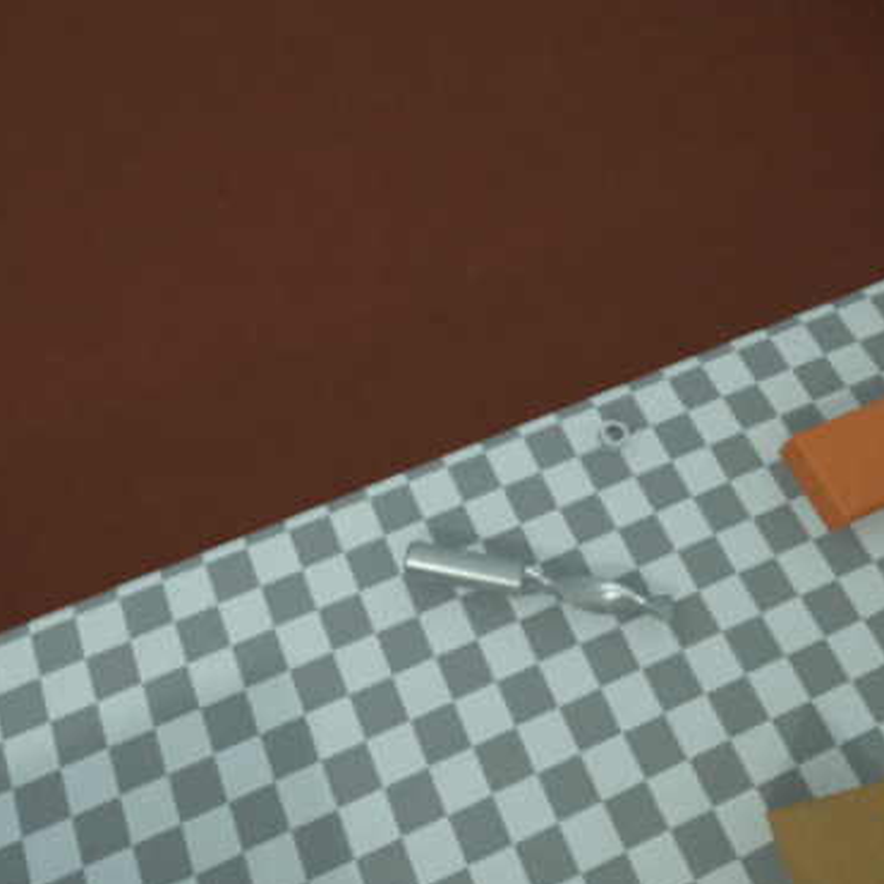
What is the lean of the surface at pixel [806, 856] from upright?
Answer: 0°
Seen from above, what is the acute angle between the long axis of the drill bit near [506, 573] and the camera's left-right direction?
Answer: 12°
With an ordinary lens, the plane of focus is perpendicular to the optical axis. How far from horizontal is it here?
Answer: 24°
